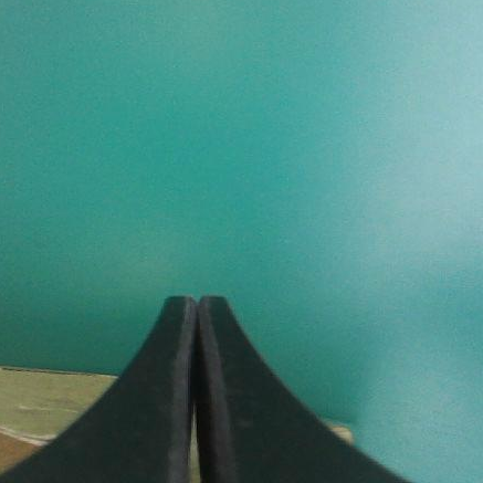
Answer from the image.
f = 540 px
### Is the teal-green cover near (84,137) at a distance of less than 0.51 m from the tips of the gripper fingers? Reply YES or NO.
YES

